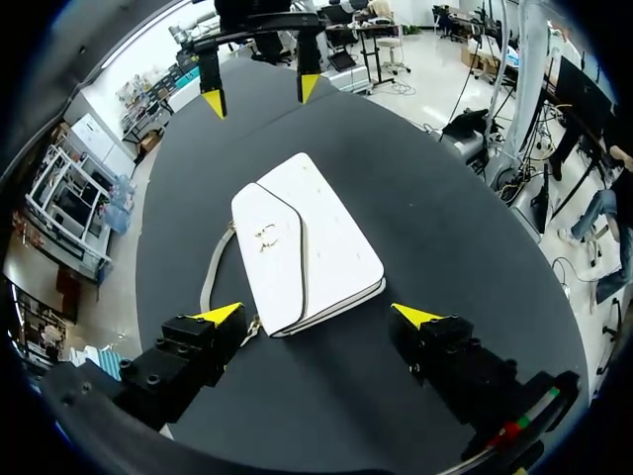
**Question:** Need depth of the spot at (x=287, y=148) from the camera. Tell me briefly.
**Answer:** Approximately 385 mm.

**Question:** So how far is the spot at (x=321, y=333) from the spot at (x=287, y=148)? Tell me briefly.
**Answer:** approx 333 mm

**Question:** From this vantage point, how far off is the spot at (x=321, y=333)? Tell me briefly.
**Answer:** The spot at (x=321, y=333) sits about 220 mm away.

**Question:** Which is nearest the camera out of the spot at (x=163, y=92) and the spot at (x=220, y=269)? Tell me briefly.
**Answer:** The spot at (x=220, y=269) is nearer the lens.

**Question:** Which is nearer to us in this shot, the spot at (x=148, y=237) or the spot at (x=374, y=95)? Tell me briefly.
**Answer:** Pretty sure it's the spot at (x=148, y=237).

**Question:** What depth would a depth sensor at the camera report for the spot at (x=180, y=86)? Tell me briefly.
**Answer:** Around 1336 mm.

